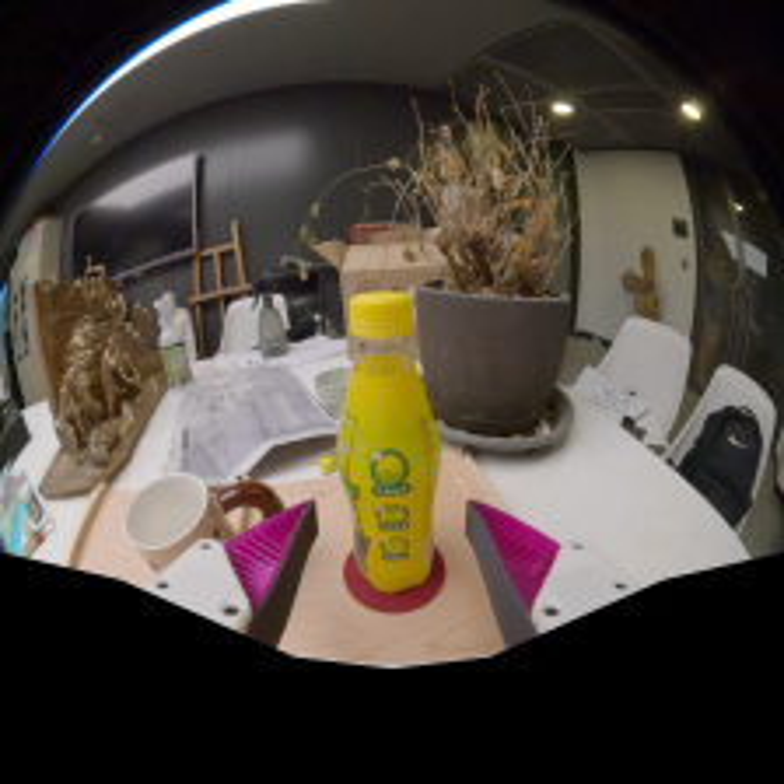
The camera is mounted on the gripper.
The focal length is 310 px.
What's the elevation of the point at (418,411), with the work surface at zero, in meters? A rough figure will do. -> 0.17 m
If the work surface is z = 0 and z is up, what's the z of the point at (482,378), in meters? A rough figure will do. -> 0.10 m
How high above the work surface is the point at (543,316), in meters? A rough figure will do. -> 0.18 m
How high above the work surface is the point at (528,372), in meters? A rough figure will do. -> 0.12 m
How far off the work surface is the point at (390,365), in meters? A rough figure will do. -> 0.19 m
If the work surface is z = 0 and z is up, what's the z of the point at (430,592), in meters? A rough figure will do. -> 0.00 m
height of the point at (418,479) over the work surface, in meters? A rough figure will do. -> 0.13 m
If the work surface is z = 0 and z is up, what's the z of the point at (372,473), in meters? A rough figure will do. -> 0.14 m
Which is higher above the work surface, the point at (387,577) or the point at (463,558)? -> The point at (387,577)
